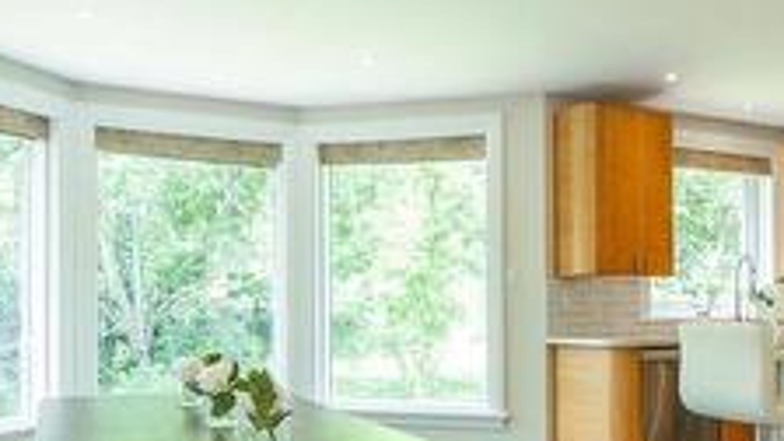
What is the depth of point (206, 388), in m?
2.291
